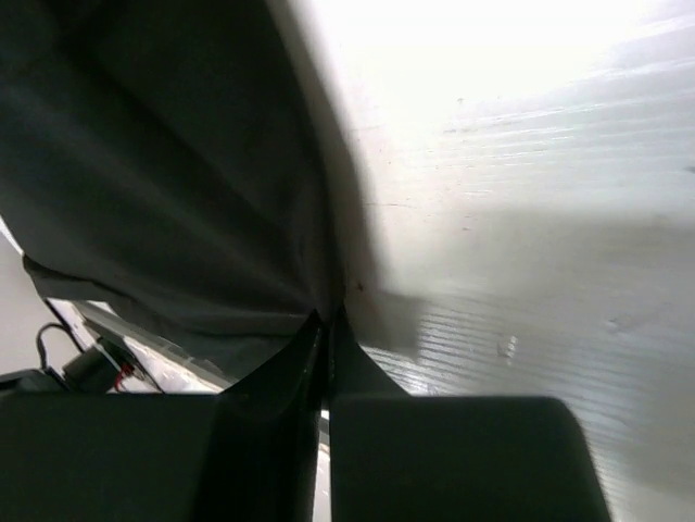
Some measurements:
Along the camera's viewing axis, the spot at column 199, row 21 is 108 millimetres out.
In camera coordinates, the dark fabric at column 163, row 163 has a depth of 151 millimetres.
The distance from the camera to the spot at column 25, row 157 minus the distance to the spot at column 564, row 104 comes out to 139 millimetres.
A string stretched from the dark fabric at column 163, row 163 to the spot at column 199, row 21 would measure 58 millimetres.
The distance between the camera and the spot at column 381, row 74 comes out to 91 millimetres.
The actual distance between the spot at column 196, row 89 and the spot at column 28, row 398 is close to 112 millimetres.
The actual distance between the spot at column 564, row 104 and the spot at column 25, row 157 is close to 246 millimetres.
